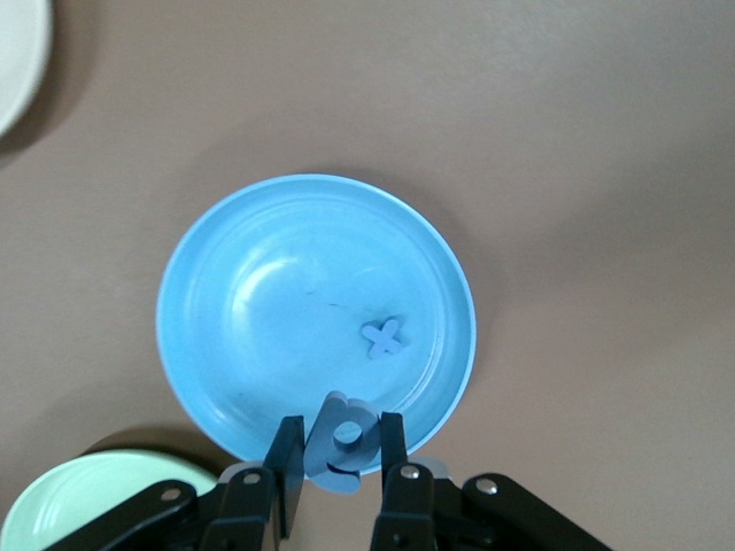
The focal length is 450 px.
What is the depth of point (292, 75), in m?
0.270
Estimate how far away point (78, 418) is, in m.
0.322
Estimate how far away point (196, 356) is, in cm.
29.0
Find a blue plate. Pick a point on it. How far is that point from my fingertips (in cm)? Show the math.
Where the fingertips would meet: at (340, 439), depth ≈ 16.4 cm
Blue plate: at (302, 261), depth ≈ 28.6 cm
Ahead = object depth - fingertip depth = 28.6 - 16.4 = 12.2 cm
Right of the fingertips ≈ -3.2 cm
Down from the fingertips ≈ -7.0 cm
Straight-line distance = sqrt(ahead^2 + right^2 + down^2) = sqrt(12.2^2 + (-3.2)^2 + (-7.0)^2) = 14.4 cm
